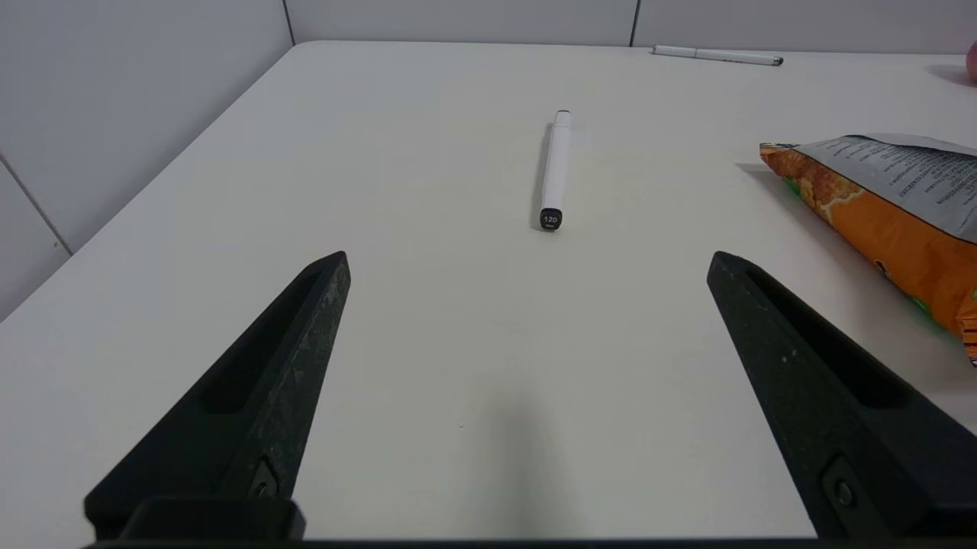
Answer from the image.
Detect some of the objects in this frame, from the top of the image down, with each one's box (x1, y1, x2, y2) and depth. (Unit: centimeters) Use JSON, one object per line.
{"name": "white marker", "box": [540, 110, 571, 230], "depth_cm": 32.9}
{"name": "orange snack bag", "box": [760, 134, 977, 366], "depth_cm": 25.2}

